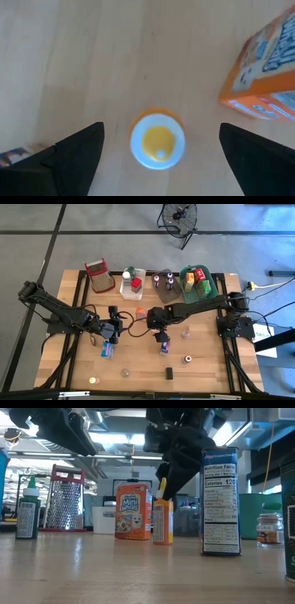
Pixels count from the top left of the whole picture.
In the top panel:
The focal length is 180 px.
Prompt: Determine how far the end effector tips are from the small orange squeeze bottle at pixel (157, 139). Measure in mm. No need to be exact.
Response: 27 millimeters

